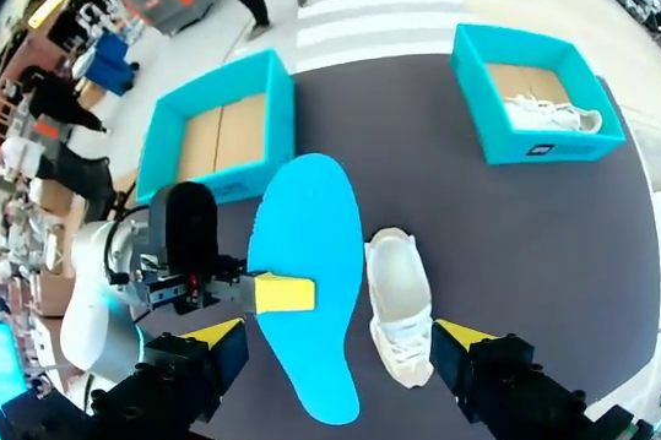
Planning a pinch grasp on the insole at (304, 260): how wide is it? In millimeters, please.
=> I'd estimate 70 millimeters.
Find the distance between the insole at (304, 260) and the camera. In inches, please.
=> About 7.0 inches from the camera.
